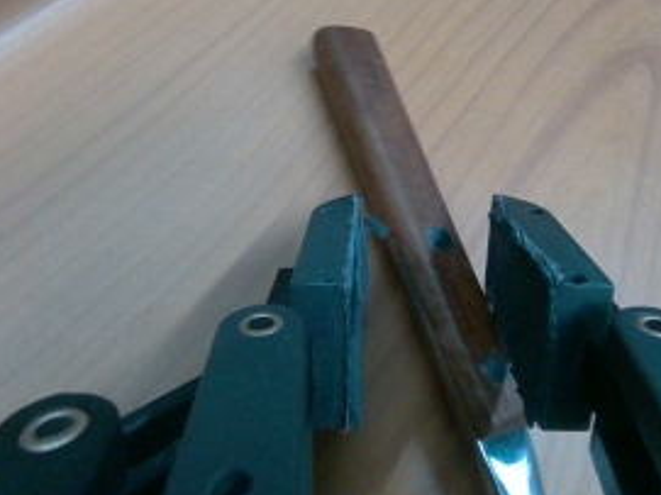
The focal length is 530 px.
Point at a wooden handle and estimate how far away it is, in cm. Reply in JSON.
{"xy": [389, 162], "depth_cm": 10.2}
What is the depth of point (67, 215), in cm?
10.6
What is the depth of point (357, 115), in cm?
12.2
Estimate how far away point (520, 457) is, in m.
0.08
